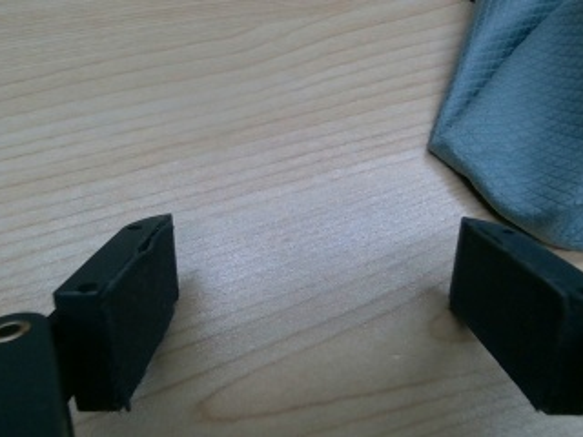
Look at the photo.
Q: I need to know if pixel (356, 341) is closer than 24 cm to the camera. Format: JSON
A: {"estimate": true}
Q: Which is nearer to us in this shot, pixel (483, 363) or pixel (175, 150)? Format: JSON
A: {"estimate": "pixel (483, 363)"}
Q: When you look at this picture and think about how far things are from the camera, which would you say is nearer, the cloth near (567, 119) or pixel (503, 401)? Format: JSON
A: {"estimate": "pixel (503, 401)"}
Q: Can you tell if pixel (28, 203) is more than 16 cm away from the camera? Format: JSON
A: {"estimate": false}
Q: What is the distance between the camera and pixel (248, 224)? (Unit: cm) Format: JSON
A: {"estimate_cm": 11.4}
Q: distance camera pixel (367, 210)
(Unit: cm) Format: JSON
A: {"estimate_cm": 11.8}
